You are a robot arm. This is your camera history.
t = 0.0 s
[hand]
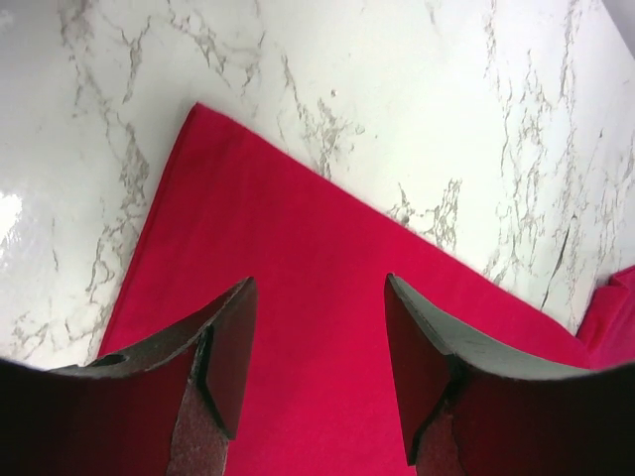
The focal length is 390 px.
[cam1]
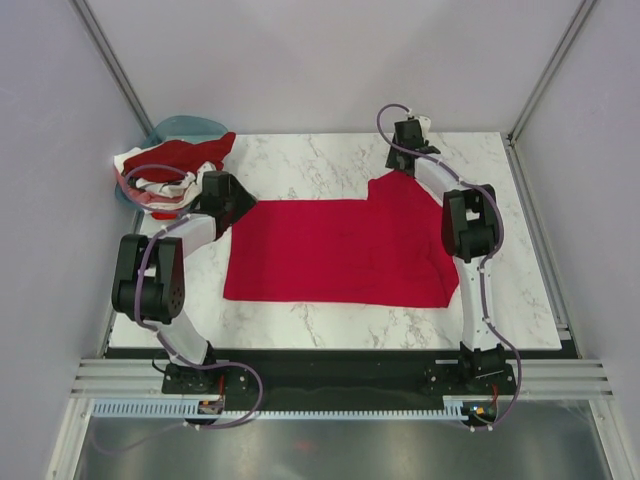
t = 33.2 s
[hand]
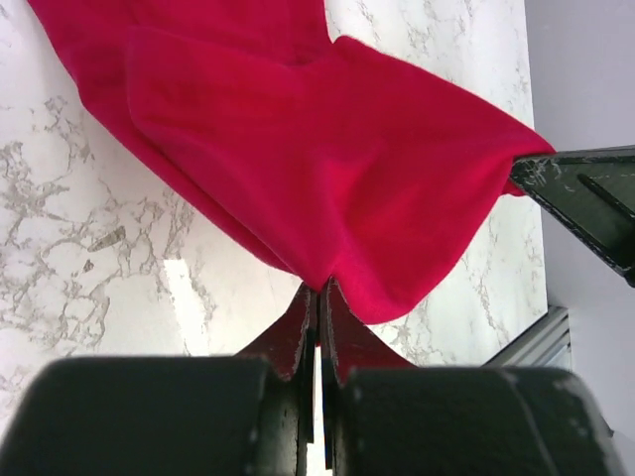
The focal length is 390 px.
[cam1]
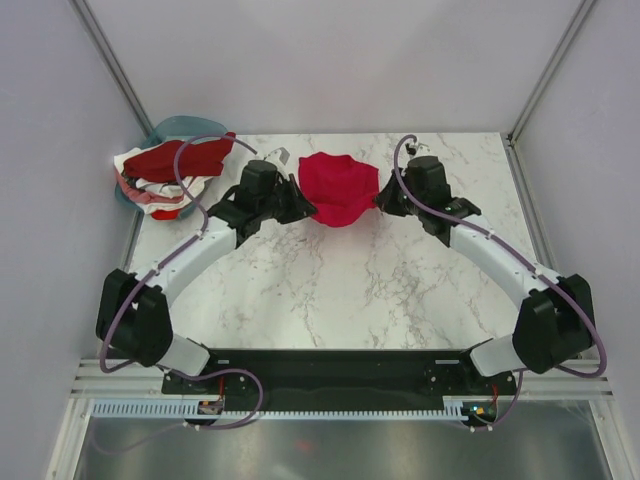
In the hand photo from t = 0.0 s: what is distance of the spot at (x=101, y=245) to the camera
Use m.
The distance from the camera to the spot at (x=101, y=245) is 0.162 m.
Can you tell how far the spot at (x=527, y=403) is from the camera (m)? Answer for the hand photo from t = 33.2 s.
The distance between the lens and the spot at (x=527, y=403) is 0.031 m.
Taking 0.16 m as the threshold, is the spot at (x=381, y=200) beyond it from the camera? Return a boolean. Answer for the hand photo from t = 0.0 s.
true
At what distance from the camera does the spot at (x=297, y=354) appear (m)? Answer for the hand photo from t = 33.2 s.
The spot at (x=297, y=354) has a depth from the camera of 0.078 m.
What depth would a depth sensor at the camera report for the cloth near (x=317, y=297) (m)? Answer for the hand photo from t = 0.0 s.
The range from the camera to the cloth near (x=317, y=297) is 0.219 m.
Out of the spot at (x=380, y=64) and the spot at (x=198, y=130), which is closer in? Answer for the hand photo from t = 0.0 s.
For the spot at (x=380, y=64) versus the spot at (x=198, y=130), closer to the camera is the spot at (x=198, y=130).
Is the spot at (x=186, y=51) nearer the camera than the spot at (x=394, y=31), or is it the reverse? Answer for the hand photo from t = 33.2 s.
In the comparison between the spot at (x=186, y=51) and the spot at (x=394, y=31), the closer to the camera is the spot at (x=186, y=51).
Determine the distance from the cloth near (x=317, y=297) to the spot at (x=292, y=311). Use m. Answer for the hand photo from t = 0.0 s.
The Euclidean distance from the cloth near (x=317, y=297) to the spot at (x=292, y=311) measures 0.017 m.
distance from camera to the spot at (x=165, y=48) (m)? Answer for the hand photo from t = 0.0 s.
Looking through the camera, the spot at (x=165, y=48) is about 0.167 m away.
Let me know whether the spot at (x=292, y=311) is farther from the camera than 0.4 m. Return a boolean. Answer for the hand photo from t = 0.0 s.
false
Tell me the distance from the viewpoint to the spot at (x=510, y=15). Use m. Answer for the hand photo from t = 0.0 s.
Relative to the camera, the spot at (x=510, y=15) sits at a depth of 0.277 m.
